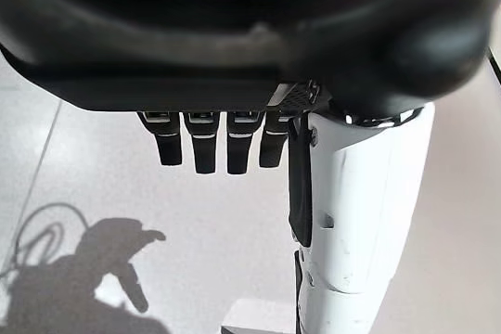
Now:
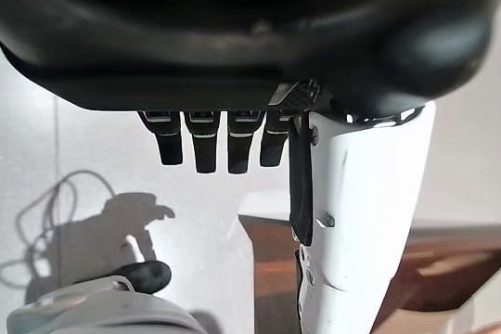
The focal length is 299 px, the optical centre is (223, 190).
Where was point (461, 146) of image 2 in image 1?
[469, 275]
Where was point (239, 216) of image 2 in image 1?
[222, 329]
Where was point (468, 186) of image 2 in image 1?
[478, 324]
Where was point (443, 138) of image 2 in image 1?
[451, 265]
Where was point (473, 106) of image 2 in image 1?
[479, 234]
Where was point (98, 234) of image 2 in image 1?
[38, 330]
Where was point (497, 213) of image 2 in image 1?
out of view
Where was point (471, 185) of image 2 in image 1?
[481, 322]
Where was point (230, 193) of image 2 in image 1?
[216, 297]
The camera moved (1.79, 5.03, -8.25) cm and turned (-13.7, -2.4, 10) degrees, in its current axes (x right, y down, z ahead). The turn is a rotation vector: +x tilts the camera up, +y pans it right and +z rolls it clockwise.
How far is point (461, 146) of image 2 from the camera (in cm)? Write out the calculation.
Same point in image 1: (469, 275)
Lens distortion: small
With the camera's turn undone = (469, 275) rotated by (13.7, 2.4, -10) degrees = (490, 158)
Disparity in x = 490 - 461 = 29 px
Pixels from centre = 490 - 223 = 267 px
Depth = (focal length * move right - pixels from centre * move ahead) / disparity = (299 * 1.79 - 267 * (-8.25)) / 29 = (535.21 - (-2202.75)) / 29 = 2737.96 / 29 = 94.4 cm
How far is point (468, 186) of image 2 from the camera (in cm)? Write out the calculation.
Same point in image 1: (478, 324)
Lens distortion: small
With the camera's turn undone = (478, 324) rotated by (13.7, 2.4, -10) degrees = (498, 204)
Disparity in x = 498 - 468 = 30 px
Pixels from centre = 498 - 223 = 275 px
Depth = (focal length * move right - pixels from centre * move ahead) / disparity = (299 * 1.79 - 275 * (-8.25)) / 30 = (535.21 - (-2268.75)) / 30 = 2803.96 / 30 = 93.5 cm
